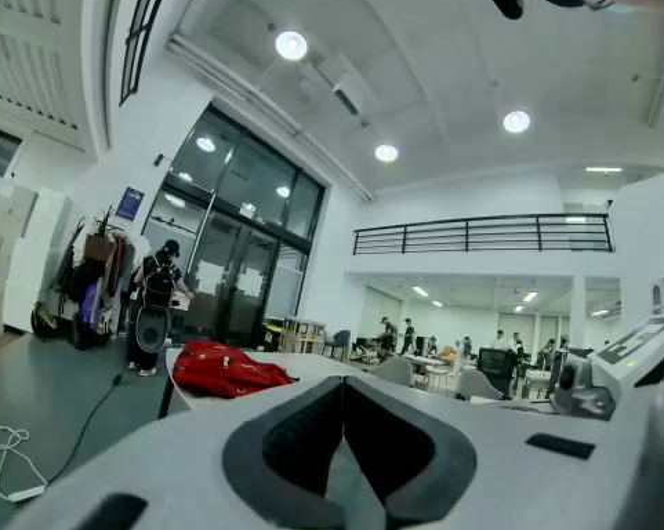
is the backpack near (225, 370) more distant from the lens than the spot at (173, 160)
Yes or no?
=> No
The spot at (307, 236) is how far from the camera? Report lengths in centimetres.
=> 531.3 cm
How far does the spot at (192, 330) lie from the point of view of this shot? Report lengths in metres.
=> 3.205 m
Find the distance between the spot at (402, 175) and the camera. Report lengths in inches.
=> 220.5 in
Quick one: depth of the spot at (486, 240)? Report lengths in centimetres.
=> 374.0 cm
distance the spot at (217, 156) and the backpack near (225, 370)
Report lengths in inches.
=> 168.4 in
